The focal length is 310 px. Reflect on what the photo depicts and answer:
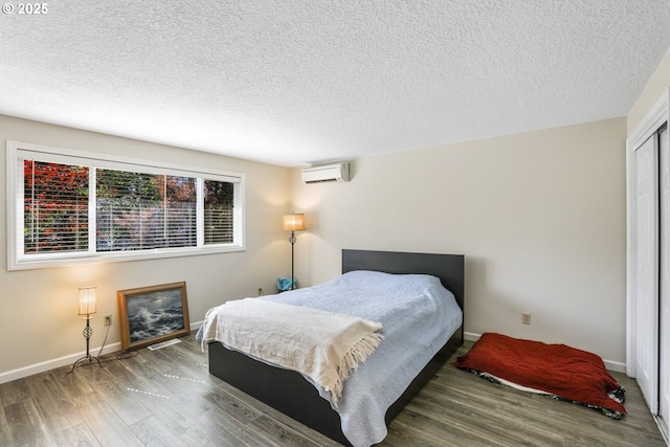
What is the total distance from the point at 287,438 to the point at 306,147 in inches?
117

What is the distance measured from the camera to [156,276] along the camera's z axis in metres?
3.64

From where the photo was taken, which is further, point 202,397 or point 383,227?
point 383,227

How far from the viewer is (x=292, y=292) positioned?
3203 mm

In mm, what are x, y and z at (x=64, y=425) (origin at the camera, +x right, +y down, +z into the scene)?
(-1834, 1370, 2100)

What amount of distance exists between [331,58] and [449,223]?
2.53 m

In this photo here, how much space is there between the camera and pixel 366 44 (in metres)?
1.66

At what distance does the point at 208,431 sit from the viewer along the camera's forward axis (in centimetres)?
202

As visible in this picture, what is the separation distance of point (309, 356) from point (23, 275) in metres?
2.78

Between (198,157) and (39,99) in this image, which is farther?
(198,157)

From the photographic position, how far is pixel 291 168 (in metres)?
5.22

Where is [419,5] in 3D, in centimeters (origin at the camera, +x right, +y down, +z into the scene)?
(37, -96, 137)

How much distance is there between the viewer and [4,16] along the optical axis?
4.68ft

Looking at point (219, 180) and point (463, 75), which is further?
point (219, 180)

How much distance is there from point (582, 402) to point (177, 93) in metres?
3.72

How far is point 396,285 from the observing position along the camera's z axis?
11.0 feet

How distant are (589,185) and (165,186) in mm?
4565

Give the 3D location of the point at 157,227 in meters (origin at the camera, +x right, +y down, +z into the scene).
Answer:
(-2.15, 0.05, 3.75)

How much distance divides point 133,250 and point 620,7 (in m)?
4.35

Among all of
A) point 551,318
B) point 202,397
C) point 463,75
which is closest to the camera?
point 463,75

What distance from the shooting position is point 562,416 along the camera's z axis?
2154 mm

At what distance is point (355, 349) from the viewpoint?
76.0 inches

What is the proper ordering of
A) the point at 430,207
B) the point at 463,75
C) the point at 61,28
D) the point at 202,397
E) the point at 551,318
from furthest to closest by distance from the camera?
the point at 430,207, the point at 551,318, the point at 202,397, the point at 463,75, the point at 61,28
